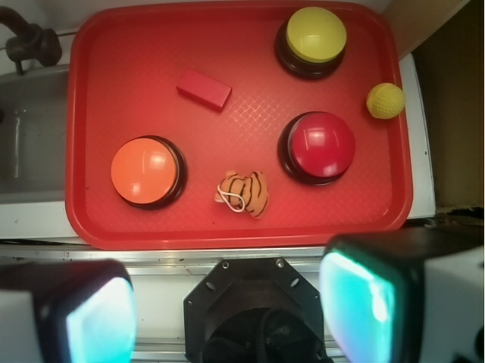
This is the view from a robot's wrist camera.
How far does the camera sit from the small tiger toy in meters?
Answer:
The camera is separated from the small tiger toy by 0.265 m.
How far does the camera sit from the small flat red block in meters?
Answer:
The camera is separated from the small flat red block by 0.290 m.
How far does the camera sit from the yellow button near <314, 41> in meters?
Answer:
The camera is separated from the yellow button near <314, 41> by 0.271 m.
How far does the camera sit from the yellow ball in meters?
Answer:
The camera is separated from the yellow ball by 0.275 m.
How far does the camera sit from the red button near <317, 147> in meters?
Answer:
The camera is separated from the red button near <317, 147> by 0.267 m.
